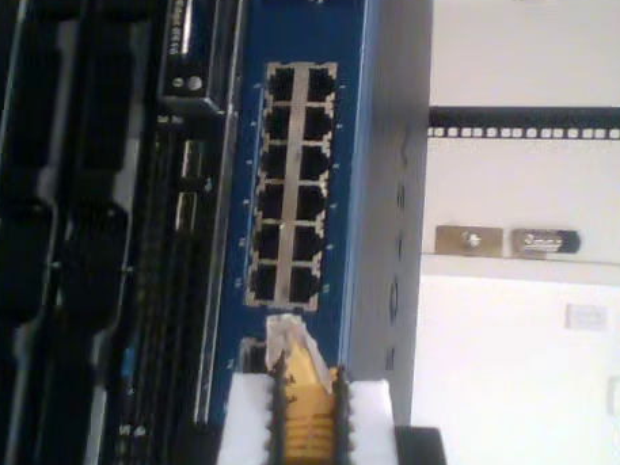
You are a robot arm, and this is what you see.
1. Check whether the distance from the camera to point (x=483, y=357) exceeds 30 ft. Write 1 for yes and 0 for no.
0
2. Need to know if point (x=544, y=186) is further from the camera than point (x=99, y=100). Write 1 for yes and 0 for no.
1
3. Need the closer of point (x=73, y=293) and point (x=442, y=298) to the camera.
point (x=73, y=293)
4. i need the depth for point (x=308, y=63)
0.9 ft
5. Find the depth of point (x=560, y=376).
13.9 ft
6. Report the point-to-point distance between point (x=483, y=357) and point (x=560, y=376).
1.3 ft
